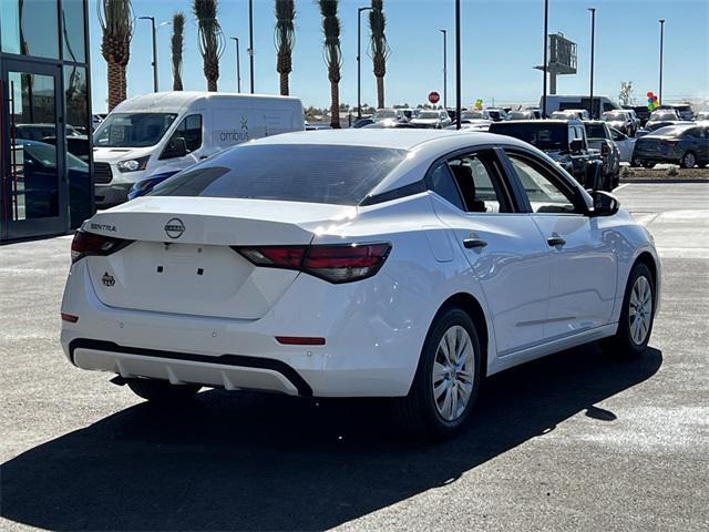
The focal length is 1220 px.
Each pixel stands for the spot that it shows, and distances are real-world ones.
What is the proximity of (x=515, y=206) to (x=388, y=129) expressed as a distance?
0.93 metres

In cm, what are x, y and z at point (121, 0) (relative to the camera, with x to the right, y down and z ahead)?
(-806, -917, 4212)

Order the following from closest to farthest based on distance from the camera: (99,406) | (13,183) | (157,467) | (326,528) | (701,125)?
(326,528) → (157,467) → (99,406) → (13,183) → (701,125)

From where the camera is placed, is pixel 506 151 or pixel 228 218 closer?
pixel 228 218

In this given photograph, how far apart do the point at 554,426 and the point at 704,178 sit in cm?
2823

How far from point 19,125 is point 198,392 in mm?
10996

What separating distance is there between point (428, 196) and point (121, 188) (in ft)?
52.5

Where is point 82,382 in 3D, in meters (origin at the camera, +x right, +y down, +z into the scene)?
(-1.65, 0.71, 7.39)

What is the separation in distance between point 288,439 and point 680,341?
3.85 metres

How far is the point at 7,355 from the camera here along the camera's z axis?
8.25 metres

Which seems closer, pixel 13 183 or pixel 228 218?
pixel 228 218

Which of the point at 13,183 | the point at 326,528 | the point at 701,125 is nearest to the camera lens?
the point at 326,528

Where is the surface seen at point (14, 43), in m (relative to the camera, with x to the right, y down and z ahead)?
(-4.77, -3.12, 17.11)

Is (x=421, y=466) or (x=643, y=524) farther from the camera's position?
(x=421, y=466)

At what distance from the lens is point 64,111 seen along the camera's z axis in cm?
1814

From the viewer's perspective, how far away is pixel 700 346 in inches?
338

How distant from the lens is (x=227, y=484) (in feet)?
17.3

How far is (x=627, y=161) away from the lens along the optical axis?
41.1m

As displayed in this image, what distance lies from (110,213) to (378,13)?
7148cm

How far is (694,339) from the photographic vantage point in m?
8.86

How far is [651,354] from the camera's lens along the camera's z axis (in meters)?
8.38

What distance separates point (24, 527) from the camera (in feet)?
15.6

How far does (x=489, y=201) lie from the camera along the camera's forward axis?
675 centimetres
